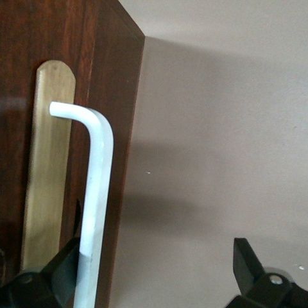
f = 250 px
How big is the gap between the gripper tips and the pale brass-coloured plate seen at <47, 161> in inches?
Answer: 4
